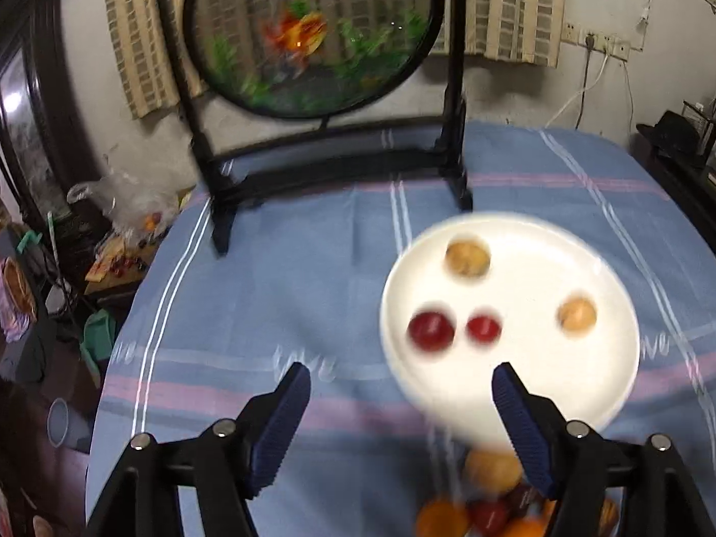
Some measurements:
need width of the dark red fruit @ (432, 331)
Give it in inches. Return JSON.
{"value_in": 1.3}

Can you tell how far the black stand @ (443, 161) is from the camera, in inches? Return JSON.
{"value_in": 16.4}

the dark red fruit @ (432, 331) or the white plate nearer to camera
Return JSON.
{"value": "dark red fruit"}

